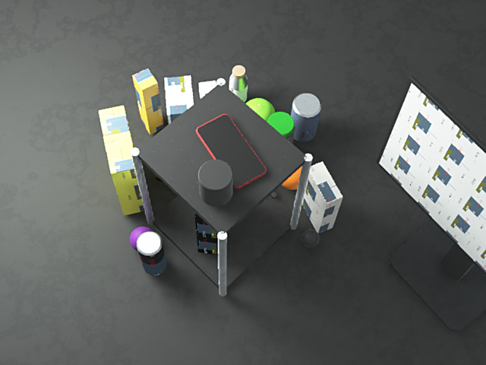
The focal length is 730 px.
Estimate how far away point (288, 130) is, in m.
1.638
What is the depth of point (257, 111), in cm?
172.1
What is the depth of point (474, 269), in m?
1.629
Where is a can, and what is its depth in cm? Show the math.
Location: (305, 116)
Edge pixels: (290, 115), (318, 119)
Span in pixels = √((318 − 290)² + (119 − 115)²) = 28 px
Physical span ≈ 6.4 cm
Distance = focal length × physical span / span in pixels = 730 × 6.4 / 28 = 166.9 cm
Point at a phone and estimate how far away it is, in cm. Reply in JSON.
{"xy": [231, 150], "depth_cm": 136.9}
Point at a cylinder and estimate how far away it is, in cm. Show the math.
Location: (216, 182)
Edge pixels: (215, 160), (215, 206)
Span in pixels = 206 − 160 = 46 px
Physical span ≈ 8.6 cm
Distance = focal length × physical span / span in pixels = 730 × 8.6 / 46 = 136.5 cm
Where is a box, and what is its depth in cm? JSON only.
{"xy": [121, 158], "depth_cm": 150.3}
